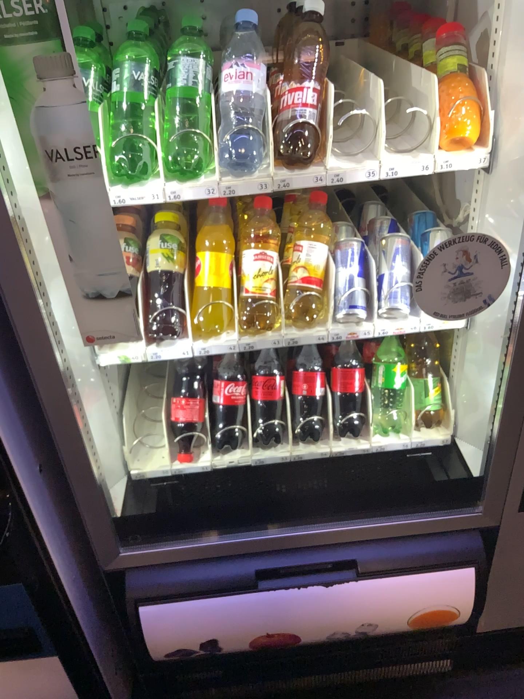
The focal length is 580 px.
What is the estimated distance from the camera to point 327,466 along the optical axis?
120 cm

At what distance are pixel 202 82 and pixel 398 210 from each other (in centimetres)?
59

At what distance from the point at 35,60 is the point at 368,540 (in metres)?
0.87

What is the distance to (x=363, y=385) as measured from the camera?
1133mm

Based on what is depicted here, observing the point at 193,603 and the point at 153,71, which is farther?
the point at 193,603

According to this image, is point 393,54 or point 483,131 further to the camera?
point 393,54

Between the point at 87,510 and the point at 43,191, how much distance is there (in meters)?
0.51

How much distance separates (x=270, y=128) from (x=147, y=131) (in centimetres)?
18

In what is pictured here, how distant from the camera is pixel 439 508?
102 centimetres

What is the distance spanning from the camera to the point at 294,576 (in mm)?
998

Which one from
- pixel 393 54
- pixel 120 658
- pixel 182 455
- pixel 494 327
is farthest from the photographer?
pixel 120 658

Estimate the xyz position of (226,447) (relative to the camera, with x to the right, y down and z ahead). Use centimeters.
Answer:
(-7, 22, 119)

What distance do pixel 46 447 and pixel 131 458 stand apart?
25cm

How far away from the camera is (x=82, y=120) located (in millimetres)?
647

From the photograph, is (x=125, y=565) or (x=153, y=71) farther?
(x=125, y=565)

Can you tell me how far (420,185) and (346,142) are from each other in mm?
274

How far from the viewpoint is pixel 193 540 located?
3.31ft

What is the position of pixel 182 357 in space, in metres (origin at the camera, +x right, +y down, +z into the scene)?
(-0.14, 0.03, 1.07)

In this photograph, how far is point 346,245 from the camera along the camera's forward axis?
3.33 feet

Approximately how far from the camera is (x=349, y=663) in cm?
129

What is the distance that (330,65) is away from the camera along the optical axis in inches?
39.1

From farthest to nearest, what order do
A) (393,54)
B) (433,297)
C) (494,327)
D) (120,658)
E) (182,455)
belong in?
1. (120,658)
2. (182,455)
3. (393,54)
4. (494,327)
5. (433,297)

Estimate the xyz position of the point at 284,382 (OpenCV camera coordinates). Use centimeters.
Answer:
(5, 8, 116)
